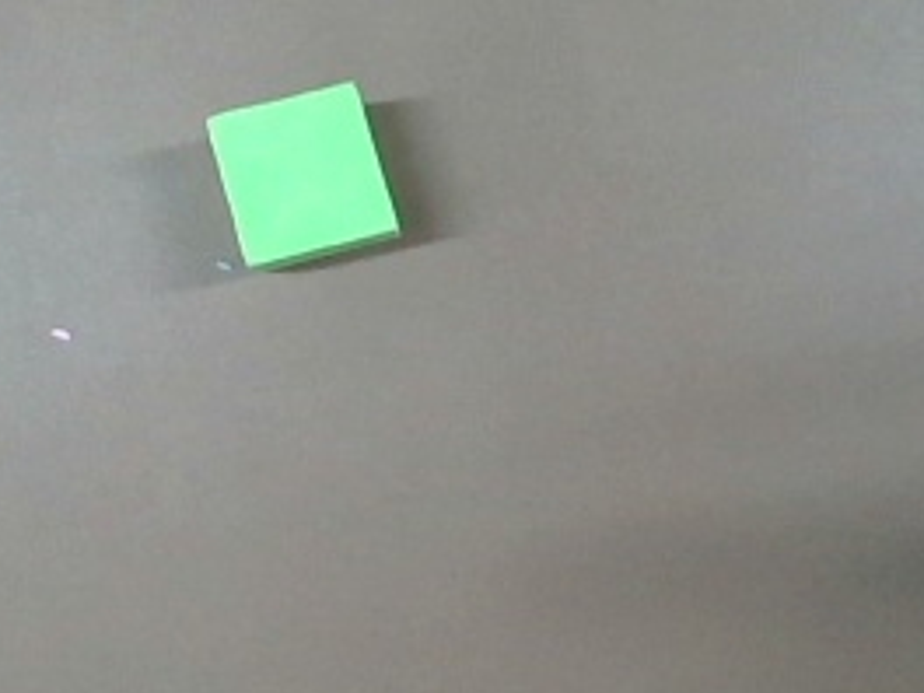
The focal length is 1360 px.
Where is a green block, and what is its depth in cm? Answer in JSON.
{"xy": [302, 176], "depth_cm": 51.7}
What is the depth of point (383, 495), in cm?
58.9
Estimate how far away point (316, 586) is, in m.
0.592
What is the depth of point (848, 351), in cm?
58.3
